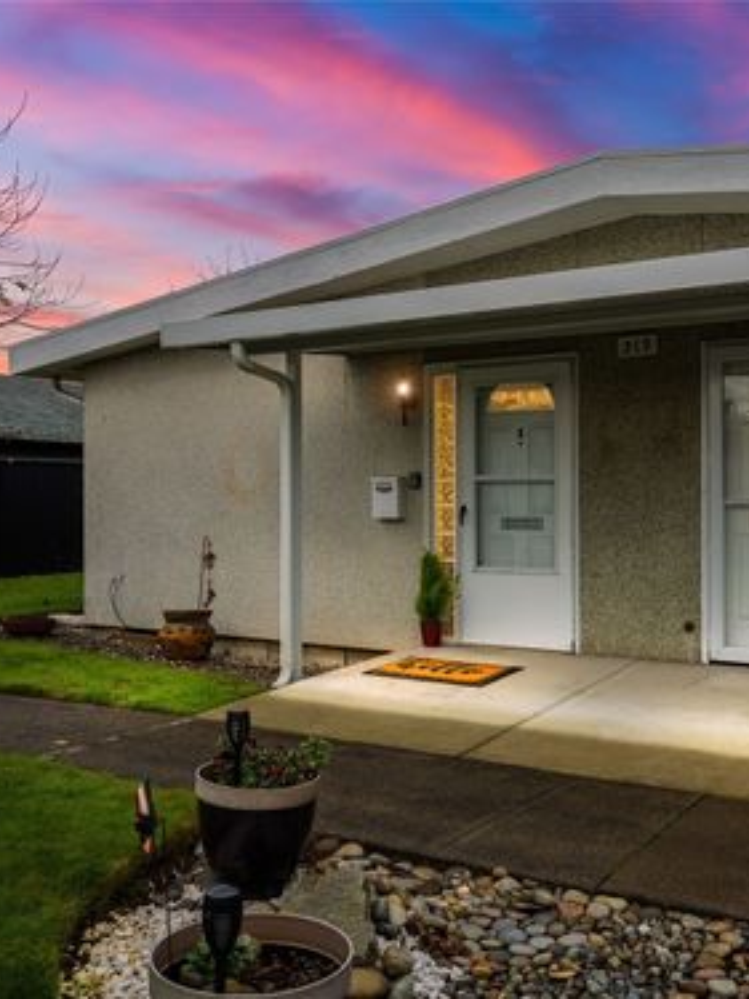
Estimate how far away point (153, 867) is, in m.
1.905
